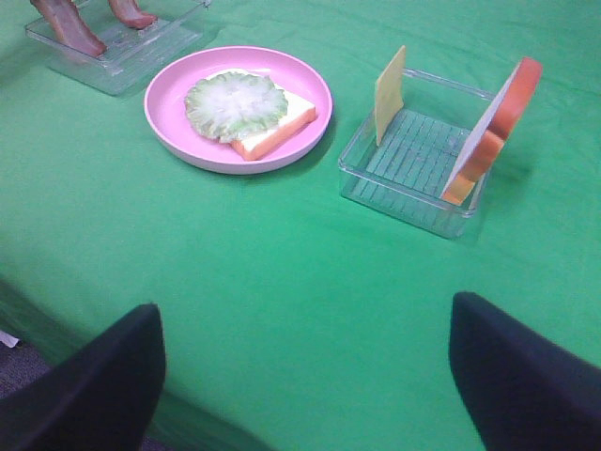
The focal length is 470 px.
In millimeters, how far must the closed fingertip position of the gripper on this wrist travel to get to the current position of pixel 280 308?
273

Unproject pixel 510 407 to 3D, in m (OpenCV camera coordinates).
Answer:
(0.041, 0.039, 0.092)

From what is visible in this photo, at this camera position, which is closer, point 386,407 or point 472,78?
point 386,407

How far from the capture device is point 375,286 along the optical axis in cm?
40.8

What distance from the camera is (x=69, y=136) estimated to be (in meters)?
0.505

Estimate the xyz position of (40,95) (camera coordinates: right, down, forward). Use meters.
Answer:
(-0.300, -0.130, 0.547)

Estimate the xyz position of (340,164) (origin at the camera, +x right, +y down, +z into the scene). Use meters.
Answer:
(0.038, -0.041, 0.447)

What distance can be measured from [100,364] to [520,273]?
41.6 centimetres

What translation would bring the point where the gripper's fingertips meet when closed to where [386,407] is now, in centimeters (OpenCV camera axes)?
(6.2, 11.3, 22.2)

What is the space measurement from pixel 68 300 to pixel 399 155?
0.354m

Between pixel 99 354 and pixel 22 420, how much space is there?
21mm

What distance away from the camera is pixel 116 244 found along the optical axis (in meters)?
0.420

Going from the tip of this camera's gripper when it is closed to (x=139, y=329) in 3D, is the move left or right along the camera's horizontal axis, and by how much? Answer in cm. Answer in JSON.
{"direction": "left", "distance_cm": 3.5}

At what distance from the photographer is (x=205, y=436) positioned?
1.162 ft

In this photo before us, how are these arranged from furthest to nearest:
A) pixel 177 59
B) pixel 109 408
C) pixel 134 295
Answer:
pixel 177 59 → pixel 134 295 → pixel 109 408

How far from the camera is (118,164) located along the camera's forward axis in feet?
1.585

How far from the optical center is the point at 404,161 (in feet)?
1.688

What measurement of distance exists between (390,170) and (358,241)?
0.104 meters

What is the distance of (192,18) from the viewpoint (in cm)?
68.0

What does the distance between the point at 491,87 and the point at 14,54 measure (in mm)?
610

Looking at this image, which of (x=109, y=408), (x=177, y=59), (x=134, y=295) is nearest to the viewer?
(x=109, y=408)

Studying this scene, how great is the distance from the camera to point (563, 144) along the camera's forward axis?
0.552m

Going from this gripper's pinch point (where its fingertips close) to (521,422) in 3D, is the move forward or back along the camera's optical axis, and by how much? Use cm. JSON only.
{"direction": "back", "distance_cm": 3.2}

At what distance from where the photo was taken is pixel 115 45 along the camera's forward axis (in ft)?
2.038

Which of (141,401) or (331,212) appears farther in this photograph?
(331,212)

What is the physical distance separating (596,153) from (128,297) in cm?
52.4

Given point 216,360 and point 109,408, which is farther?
point 216,360
